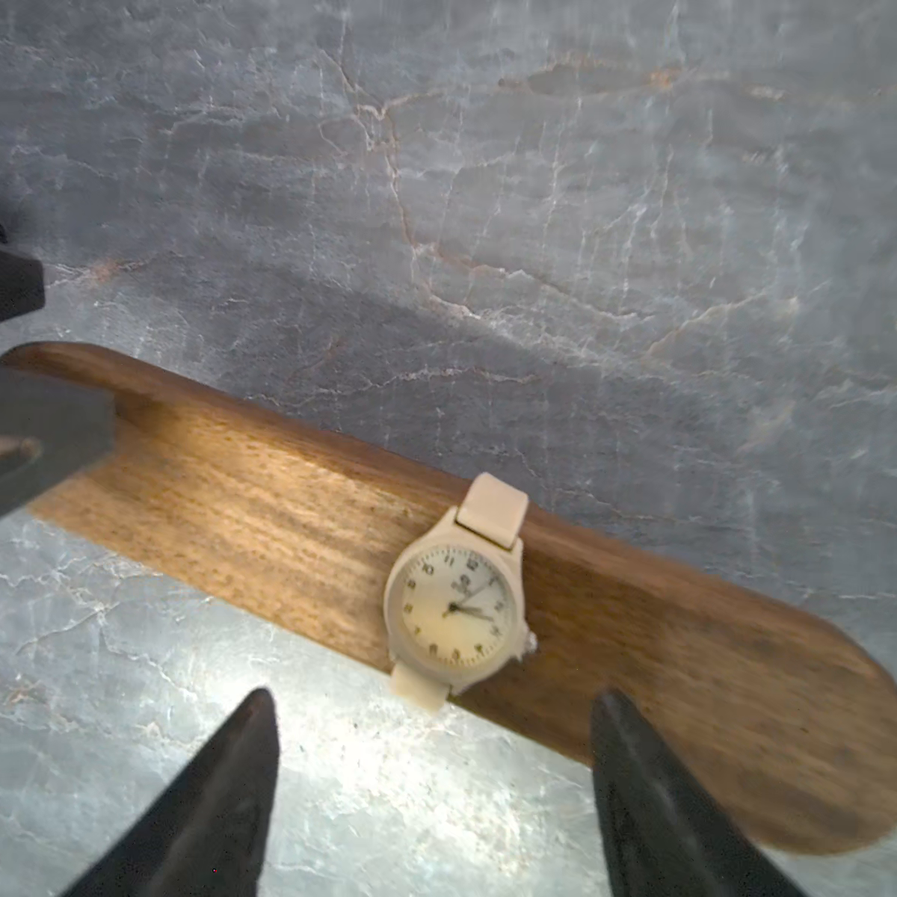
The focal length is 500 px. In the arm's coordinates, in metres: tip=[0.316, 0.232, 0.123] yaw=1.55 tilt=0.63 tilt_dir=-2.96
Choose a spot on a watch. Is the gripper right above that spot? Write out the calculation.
Watch: pixel (454, 603)
Spot straight below the gripper: (444, 689)
Offset right in the image: about 0.003 m
Offset up in the image: about 0.018 m
Image right, in the arm's axes = (cos(yaw), sin(yaw)) = (cos(1.55), sin(1.55)) = (0.021, 1.000)
Image up, in the arm's axes = (-sin(yaw), cos(yaw)) = (-1.000, 0.021)
Move = offset right * image right + offset up * image up = 0.003 * (0.021, 1.000) + 0.018 * (-1.000, 0.021) = (-0.018, 0.003) m
New position = tip + move = (0.316, 0.232) + (-0.018, 0.003) = (0.298, 0.235) m
Length of the move = sqrt((-0.018)^2 + 0.003^2) = 0.018 m
Lined up (within 0.02 m)? 0.018 < 0.02, so yes
